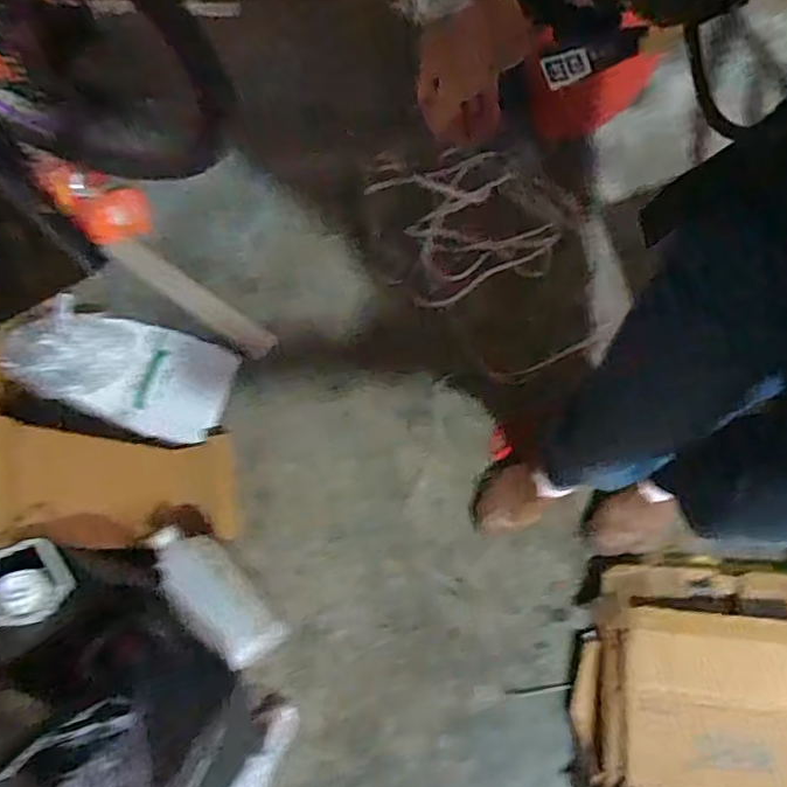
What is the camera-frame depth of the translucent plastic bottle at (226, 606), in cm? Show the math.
Edge pixels: (160, 529), (261, 659)
Real size parallel to the image plane ~ 23.8 cm
Apparent size = sqrt((261 - 160)**2 + (659 - 529)**2) = 165 px
Focal length ~ 650 px
Depth = focal length * real size / apparent size = 650 * 23.8 / 165 = 93.8 cm
